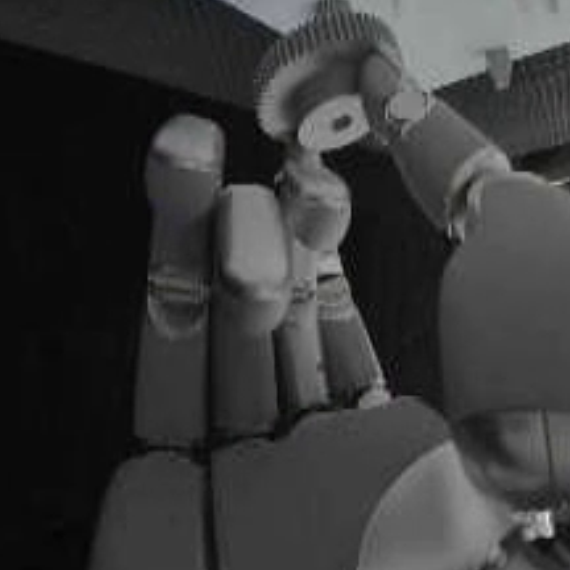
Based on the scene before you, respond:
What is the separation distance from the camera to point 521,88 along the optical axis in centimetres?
29.0

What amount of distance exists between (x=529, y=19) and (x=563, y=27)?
37mm

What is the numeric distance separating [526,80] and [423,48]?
149 millimetres

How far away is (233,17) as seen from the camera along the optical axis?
0.628 feet

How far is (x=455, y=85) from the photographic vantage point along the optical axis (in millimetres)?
290

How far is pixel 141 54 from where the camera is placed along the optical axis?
22.1 cm

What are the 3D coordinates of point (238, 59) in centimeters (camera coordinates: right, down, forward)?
(-3.9, -12.9, 24.1)

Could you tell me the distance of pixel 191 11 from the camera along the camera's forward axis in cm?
18.3

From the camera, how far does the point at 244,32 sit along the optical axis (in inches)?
8.20

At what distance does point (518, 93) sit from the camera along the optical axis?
0.303m

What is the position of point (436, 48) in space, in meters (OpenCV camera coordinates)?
(0.108, -0.140, 0.219)

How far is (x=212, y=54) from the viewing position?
23.1 centimetres

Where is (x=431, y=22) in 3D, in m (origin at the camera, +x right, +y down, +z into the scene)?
(0.090, -0.137, 0.189)

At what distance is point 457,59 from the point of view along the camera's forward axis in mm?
234
